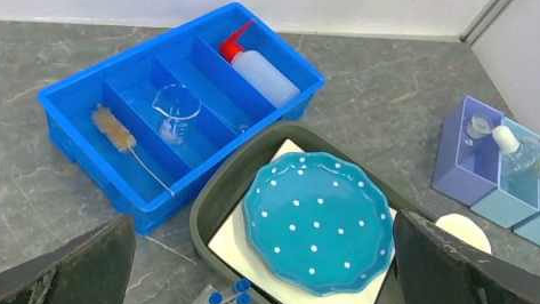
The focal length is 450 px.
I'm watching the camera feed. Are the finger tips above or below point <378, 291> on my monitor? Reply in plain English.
In the picture, the finger tips are above point <378, 291>.

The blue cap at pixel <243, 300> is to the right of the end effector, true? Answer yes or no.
no

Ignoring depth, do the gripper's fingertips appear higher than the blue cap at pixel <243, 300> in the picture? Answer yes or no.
Yes.

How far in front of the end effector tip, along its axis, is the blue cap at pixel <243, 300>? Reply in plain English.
Close to 10.4 cm.

